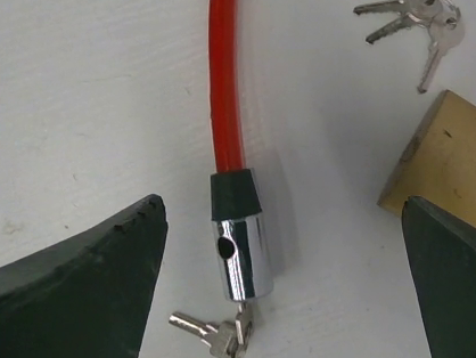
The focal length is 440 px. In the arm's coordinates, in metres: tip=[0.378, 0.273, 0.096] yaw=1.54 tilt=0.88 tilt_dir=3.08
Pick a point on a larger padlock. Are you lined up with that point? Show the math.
Larger padlock: pixel (461, 161)
Spot straight below the gripper: (282, 186)
Offset right in the picture ≈ 0.086 m
Offset up in the picture ≈ 0.014 m
Picture right, in the arm's axes = (cos(yaw), sin(yaw)) = (cos(1.54), sin(1.54)) = (0.031, 1.000)
Picture up, in the arm's axes = (-sin(yaw), cos(yaw)) = (-1.000, 0.031)
Move = offset right × picture right + offset up × picture up = 0.086 × (0.031, 1.000) + 0.014 × (-1.000, 0.031) = (-0.011, 0.086) m
Goal = tip + move = (0.378, 0.273) + (-0.011, 0.086) = (0.367, 0.359) m
Distance to move = √((-0.011)² + 0.086²) = 0.087 m
Lined up (within 0.02 m)? 0.087 ≥ 0.02, so no
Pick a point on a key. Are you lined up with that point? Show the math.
Key: pixel (445, 26)
Spot straight below the gripper: (282, 186)
Offset right in the picture ≈ 0.083 m
Offset up in the picture ≈ 0.083 m
Picture right, in the arm's axes = (cos(yaw), sin(yaw)) = (cos(1.54), sin(1.54)) = (0.031, 1.000)
Picture up, in the arm's axes = (-sin(yaw), cos(yaw)) = (-1.000, 0.031)
Move = offset right × picture right + offset up × picture up = 0.083 × (0.031, 1.000) + 0.083 × (-1.000, 0.031) = (-0.080, 0.086) m
Goal = tip + move = (0.378, 0.273) + (-0.080, 0.086) = (0.298, 0.359) m
Distance to move = √((-0.080)² + 0.086²) = 0.117 m
Lined up (within 0.02 m)? 0.117 ≥ 0.02, so no
